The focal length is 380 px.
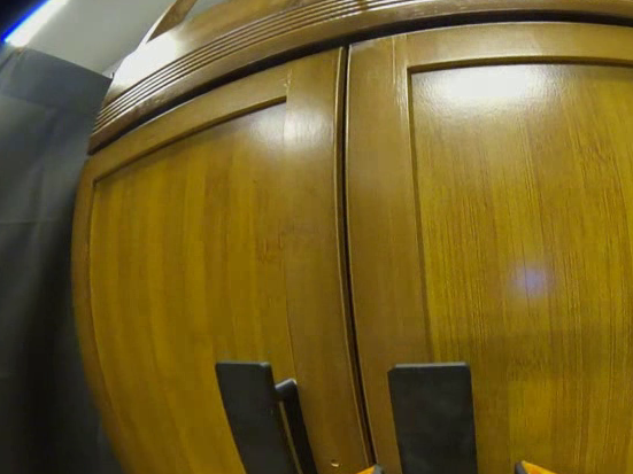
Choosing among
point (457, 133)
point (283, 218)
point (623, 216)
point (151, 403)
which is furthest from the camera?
point (151, 403)

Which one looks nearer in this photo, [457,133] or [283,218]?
[457,133]

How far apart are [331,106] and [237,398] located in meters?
0.174

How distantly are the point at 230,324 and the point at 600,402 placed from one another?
20.4 cm

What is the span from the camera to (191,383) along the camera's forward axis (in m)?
0.222

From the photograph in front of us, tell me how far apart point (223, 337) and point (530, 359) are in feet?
0.558

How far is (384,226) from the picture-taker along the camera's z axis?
0.171m

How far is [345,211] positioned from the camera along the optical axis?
7.21 inches

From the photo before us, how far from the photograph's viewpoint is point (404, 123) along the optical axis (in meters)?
0.173

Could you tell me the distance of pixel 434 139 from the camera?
0.546ft

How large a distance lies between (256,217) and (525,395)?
17.4cm

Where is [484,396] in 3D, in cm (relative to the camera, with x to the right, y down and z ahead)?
(7.4, 8.3, 14.0)

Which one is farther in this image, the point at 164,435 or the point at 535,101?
the point at 164,435

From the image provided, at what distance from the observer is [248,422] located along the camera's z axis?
0.491 ft

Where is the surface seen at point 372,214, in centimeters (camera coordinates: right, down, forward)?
(2.6, -1.2, 17.4)

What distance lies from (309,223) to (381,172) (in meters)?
0.046

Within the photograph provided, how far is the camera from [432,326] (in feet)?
0.510

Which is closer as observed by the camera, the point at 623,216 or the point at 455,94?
the point at 623,216

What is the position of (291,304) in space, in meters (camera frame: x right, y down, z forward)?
(-0.014, 0.039, 0.188)

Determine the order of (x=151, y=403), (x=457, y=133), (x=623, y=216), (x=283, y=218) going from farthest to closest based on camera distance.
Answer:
(x=151, y=403) > (x=283, y=218) > (x=457, y=133) > (x=623, y=216)

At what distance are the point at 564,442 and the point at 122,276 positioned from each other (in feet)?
1.038

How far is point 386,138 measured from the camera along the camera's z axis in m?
0.177

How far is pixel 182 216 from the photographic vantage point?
0.778 ft
